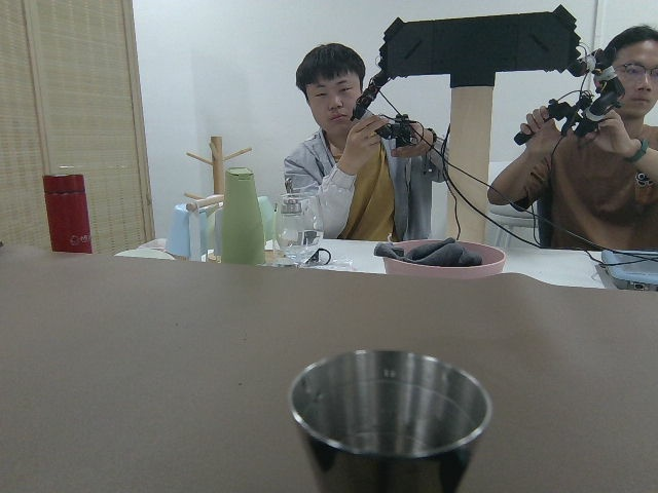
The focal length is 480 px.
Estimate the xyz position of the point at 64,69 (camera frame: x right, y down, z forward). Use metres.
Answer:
(-0.868, -0.590, 1.558)

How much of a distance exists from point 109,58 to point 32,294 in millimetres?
1454

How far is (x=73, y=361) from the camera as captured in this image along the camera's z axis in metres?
0.388

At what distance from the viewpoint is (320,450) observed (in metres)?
0.097

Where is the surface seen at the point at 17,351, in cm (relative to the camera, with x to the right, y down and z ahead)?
(-26.6, 8.8, 40.7)

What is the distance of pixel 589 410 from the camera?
0.311 metres

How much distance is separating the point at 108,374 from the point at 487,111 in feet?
3.304

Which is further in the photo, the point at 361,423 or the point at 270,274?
the point at 270,274

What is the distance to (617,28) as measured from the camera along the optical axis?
2.122m

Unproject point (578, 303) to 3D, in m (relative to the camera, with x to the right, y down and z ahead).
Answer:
(0.265, 0.058, 0.510)

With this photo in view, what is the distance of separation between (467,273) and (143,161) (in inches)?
65.49

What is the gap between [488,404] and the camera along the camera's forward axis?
110 millimetres

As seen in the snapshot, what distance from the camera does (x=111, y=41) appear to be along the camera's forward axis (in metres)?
1.725

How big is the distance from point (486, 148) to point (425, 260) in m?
0.521

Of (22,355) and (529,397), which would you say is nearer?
(529,397)

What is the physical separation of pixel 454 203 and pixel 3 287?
0.920m

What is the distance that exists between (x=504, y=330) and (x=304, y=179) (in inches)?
44.17

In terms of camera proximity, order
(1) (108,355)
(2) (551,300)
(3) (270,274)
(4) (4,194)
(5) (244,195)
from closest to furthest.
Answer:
(1) (108,355), (2) (551,300), (3) (270,274), (5) (244,195), (4) (4,194)

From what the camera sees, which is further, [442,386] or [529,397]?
[529,397]

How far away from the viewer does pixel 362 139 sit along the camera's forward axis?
1.254 meters

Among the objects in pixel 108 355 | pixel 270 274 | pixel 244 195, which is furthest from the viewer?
pixel 244 195

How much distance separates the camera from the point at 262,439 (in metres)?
0.285

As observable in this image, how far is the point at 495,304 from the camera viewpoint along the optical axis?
51.2 centimetres
